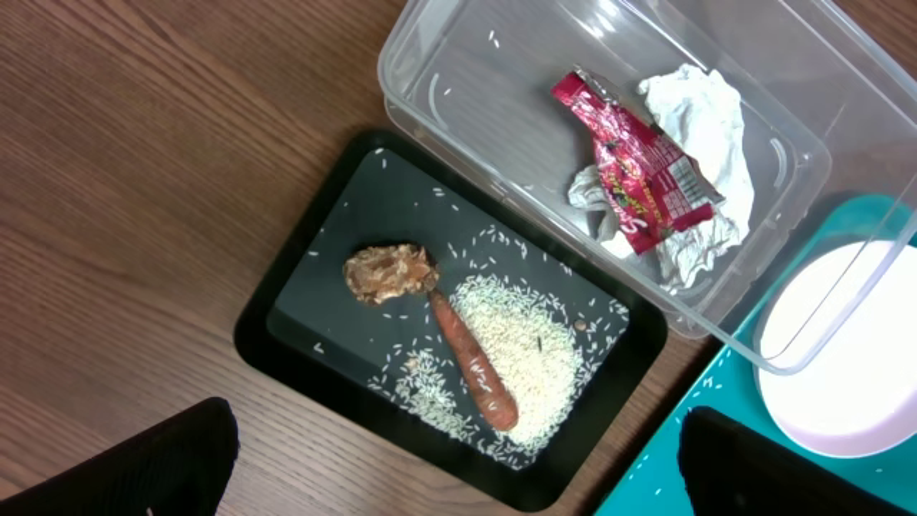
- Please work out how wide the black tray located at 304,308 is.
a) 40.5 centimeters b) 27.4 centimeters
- b
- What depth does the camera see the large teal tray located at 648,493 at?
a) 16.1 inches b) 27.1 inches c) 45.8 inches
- a
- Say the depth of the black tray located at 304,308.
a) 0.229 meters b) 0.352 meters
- b
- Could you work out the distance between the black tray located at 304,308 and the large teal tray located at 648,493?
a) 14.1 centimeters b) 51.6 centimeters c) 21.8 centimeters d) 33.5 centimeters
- d
